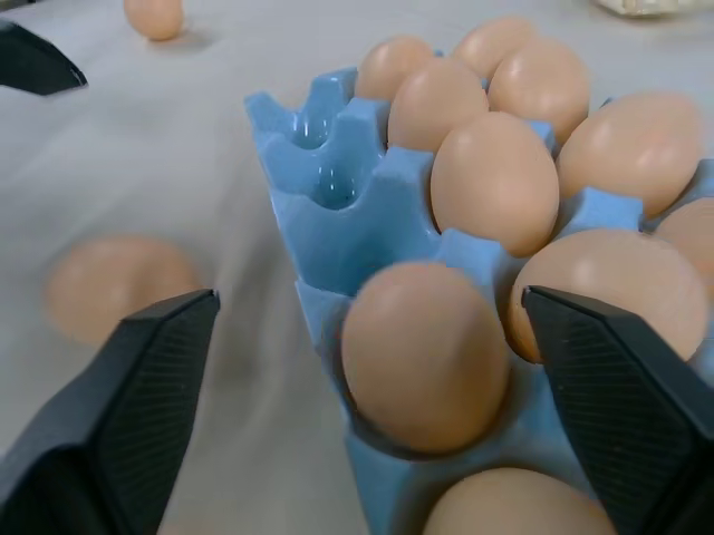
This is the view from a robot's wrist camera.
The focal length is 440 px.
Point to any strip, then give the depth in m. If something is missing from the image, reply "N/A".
N/A
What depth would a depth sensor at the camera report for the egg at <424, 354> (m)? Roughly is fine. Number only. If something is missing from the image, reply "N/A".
0.10
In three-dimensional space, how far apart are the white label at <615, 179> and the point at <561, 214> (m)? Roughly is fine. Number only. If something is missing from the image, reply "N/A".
N/A
